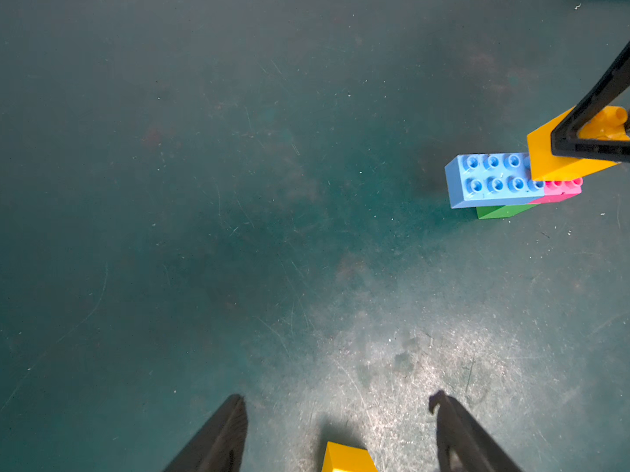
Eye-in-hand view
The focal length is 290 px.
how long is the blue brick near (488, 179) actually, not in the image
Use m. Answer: 0.058 metres.
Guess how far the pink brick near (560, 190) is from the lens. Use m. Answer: 0.210 metres.
